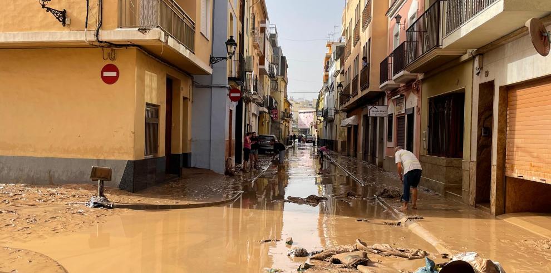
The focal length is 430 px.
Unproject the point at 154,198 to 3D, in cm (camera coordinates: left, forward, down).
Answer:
(291, 1023, 148)

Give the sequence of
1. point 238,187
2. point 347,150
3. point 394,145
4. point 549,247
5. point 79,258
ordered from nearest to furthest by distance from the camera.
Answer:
point 79,258, point 549,247, point 238,187, point 394,145, point 347,150

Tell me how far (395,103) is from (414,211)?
10967 mm

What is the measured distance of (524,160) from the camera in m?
8.69

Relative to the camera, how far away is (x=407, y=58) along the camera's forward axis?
50.7ft

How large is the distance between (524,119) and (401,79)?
7941mm

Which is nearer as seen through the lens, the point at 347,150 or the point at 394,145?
the point at 394,145

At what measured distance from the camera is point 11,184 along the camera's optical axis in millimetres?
10828

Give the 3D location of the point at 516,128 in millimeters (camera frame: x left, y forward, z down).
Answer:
(-5142, 9102, -178)

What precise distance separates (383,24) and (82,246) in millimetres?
19579

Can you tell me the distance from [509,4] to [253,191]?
27.0 feet

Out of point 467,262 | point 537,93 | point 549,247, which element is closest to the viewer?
point 467,262

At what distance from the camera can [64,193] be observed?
9781 millimetres

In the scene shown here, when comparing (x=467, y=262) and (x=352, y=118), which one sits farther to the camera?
(x=352, y=118)

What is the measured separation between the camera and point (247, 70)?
21859 mm

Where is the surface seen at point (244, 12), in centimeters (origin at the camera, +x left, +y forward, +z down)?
(165, 2281, -665)

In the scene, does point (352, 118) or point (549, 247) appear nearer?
point (549, 247)

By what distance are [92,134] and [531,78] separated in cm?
1007

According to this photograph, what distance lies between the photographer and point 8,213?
7.70 m

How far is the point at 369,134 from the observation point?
27.3 metres

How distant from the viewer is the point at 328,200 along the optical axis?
11.5 metres

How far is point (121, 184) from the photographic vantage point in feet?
35.1

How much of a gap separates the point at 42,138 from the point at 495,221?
11.0 meters
